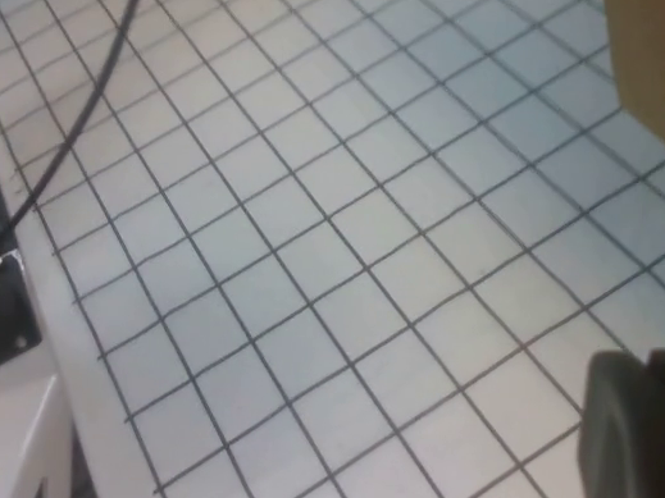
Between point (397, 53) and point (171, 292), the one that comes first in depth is point (171, 292).
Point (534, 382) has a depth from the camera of 15 inches.
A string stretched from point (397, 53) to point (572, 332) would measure 10 inches.
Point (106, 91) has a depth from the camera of 24 inches.
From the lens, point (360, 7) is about 23 inches away.
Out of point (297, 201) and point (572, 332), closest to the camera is point (572, 332).
